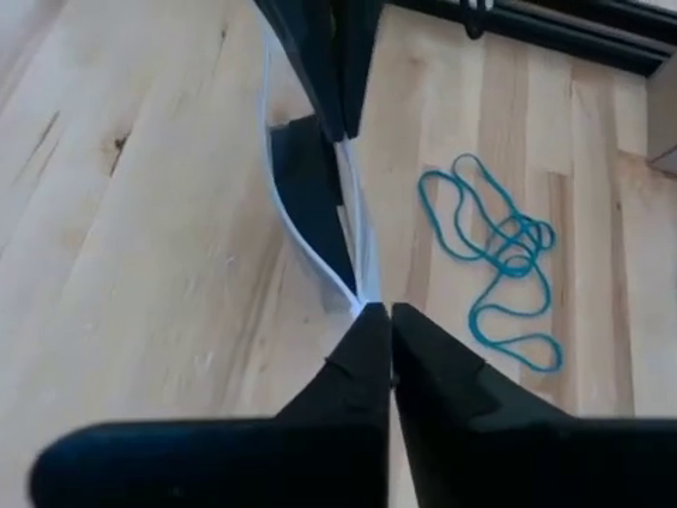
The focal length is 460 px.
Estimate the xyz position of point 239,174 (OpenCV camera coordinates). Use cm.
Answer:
(-7.3, -5.8, 33.6)

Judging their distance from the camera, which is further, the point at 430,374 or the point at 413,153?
the point at 413,153

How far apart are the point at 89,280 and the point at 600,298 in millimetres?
363

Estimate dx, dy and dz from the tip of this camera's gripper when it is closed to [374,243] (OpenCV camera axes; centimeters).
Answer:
(1.3, -2.6, 21.9)

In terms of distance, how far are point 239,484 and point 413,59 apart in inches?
16.42

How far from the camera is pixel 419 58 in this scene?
40.1 centimetres

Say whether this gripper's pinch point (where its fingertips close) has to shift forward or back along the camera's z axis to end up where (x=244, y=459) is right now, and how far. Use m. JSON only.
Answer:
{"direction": "back", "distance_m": 0.073}

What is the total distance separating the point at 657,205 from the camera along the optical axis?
1.259 feet

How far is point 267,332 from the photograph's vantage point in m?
0.300

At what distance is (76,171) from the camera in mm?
319

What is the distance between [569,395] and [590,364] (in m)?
0.030

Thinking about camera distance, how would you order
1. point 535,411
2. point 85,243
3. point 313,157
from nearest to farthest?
1. point 535,411
2. point 313,157
3. point 85,243

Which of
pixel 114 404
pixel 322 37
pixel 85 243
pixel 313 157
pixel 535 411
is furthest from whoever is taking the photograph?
pixel 85 243

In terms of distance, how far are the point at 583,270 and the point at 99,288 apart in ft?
1.142

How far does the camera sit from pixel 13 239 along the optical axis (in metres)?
0.296

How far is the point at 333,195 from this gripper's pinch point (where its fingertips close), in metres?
0.100

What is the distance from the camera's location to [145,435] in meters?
0.035

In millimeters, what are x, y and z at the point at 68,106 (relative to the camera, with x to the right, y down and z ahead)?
(-197, -108, 335)

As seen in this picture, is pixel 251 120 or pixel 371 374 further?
pixel 251 120

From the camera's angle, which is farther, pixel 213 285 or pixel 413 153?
pixel 413 153

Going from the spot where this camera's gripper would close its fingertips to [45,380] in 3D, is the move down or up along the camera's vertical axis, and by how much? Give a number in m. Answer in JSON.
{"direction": "down", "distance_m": 0.056}

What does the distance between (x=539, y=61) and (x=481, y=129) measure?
108mm

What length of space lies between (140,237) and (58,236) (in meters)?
0.051

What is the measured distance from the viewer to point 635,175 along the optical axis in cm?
39.1

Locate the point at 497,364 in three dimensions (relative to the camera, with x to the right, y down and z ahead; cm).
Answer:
(11.0, 7.7, 31.4)

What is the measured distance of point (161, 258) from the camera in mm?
306

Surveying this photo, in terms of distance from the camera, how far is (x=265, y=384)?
28.8cm
